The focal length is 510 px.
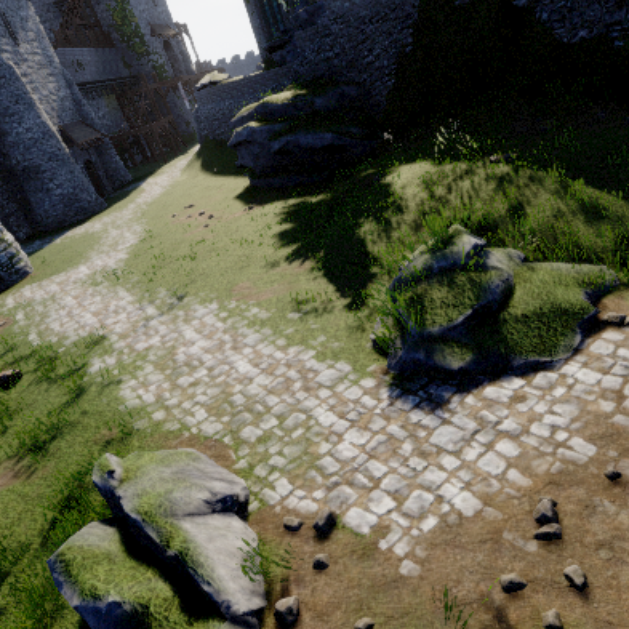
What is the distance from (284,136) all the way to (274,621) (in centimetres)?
2119

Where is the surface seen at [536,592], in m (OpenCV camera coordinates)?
(2.15, 2.67, 4.76)

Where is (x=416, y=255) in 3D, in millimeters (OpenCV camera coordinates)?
(2060, -1171, 9974)

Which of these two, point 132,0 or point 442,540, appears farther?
point 132,0

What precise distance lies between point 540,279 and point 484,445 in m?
3.74

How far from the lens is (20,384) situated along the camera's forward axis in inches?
510

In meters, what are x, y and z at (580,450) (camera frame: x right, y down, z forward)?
(3.26, 1.66, 6.02)

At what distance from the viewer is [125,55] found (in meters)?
53.1

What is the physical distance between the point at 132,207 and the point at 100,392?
23001 mm

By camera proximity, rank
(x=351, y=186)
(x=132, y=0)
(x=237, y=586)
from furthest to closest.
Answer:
(x=132, y=0) → (x=351, y=186) → (x=237, y=586)

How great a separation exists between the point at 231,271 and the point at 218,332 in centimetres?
401

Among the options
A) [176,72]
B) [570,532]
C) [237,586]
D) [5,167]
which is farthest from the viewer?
[176,72]

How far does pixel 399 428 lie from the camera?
7389 millimetres

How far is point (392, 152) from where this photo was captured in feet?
65.4

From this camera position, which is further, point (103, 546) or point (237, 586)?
point (103, 546)

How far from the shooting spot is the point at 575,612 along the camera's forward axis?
14.8 ft

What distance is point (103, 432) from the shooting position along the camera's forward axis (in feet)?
31.4

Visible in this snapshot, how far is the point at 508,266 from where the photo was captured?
30.7 feet

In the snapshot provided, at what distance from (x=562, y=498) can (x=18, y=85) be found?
3487 cm

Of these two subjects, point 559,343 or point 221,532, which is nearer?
point 221,532

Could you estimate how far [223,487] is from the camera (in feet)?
22.3

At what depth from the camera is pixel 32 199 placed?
3213 centimetres

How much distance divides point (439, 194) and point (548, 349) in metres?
7.48
